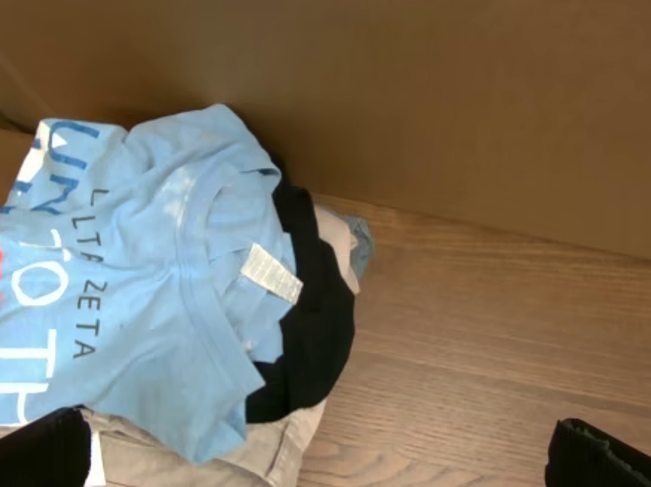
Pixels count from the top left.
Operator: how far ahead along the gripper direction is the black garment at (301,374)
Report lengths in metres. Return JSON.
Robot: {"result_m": 0.214}
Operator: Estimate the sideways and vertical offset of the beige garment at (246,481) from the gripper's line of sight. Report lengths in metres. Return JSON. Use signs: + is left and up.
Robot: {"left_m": 0.058, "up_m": -0.241}
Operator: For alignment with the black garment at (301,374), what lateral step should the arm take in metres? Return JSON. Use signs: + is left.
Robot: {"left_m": 0.015}
